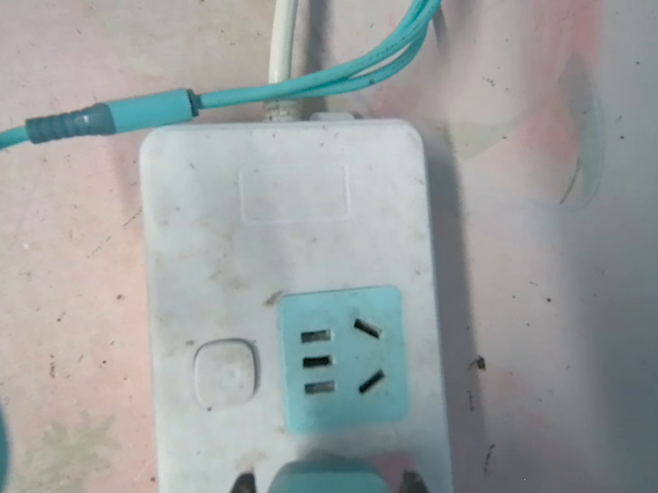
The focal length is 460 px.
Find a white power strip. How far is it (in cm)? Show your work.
Pixel: (281, 211)
Edges: (153, 366), (439, 350)
Size in the image = sqrt((439 - 153)^2 + (366 - 350)^2) = 286 px
Physical size: about 7.4 cm
Distance = focal length * physical size / size in the image = 460 * 7.4 / 286 = 11.9 cm
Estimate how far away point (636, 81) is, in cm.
18.2
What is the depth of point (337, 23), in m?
0.161
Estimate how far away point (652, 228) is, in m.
0.179
